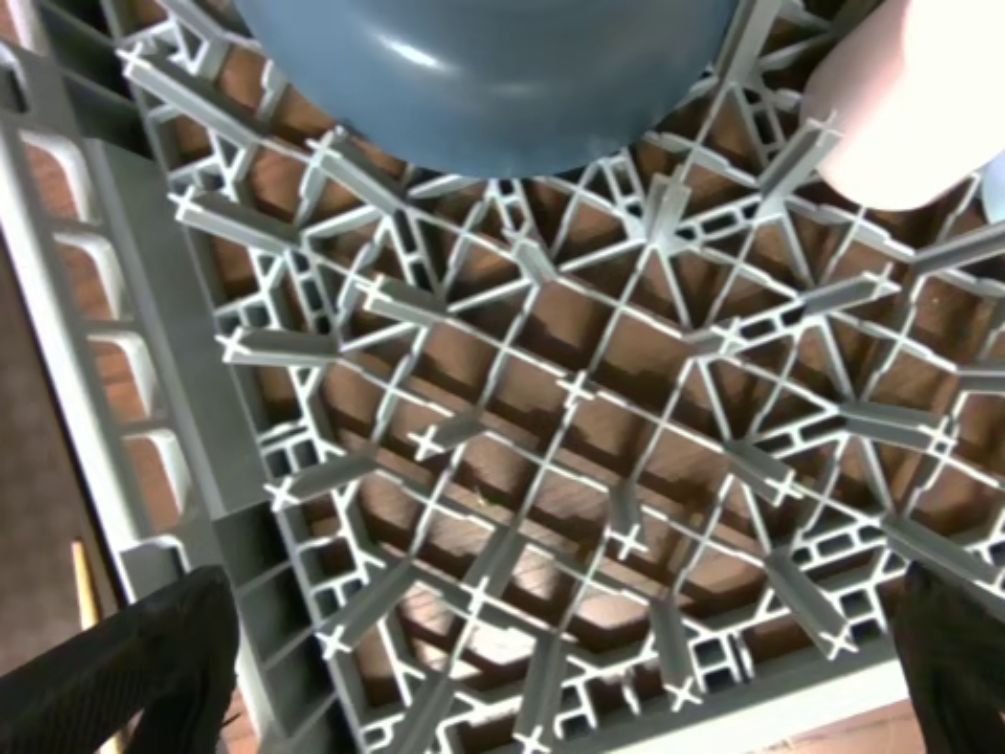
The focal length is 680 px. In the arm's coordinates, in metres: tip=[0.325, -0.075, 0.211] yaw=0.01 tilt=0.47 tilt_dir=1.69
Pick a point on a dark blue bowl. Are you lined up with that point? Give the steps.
Dark blue bowl: pixel (490, 86)
Going straight down, the gripper lands at: (599, 465)
Offset right in the picture ≈ -0.035 m
Offset up in the picture ≈ 0.133 m
Picture right, in the arm's axes = (cos(yaw), sin(yaw)) = (cos(0.01), sin(0.01)) = (1.000, 0.010)
Picture up, in the arm's axes = (-sin(yaw), cos(yaw)) = (-0.010, 1.000)
Move = offset right × picture right + offset up × picture up = -0.035 × (1.000, 0.010) + 0.133 × (-0.010, 1.000) = (-0.036, 0.133) m
Goal = tip + move = (0.325, -0.075) + (-0.036, 0.133) = (0.289, 0.058) m
Distance to move = √((-0.036)² + 0.133²) = 0.138 m
Lined up (within 0.02 m)? 0.138 ≥ 0.02, so no
